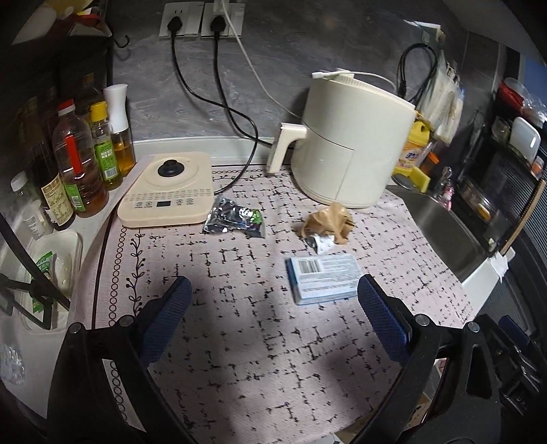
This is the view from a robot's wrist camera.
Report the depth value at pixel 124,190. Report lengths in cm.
I'd say 31.1 centimetres.
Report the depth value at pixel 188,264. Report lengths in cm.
I'd say 27.4 centimetres.
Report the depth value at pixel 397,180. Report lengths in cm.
I'd say 61.2 centimetres.
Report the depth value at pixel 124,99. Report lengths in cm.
I'd say 29.9 centimetres.
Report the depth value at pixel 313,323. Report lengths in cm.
I'd say 24.1 centimetres.
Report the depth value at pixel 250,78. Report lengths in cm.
I'd say 40.7 centimetres.
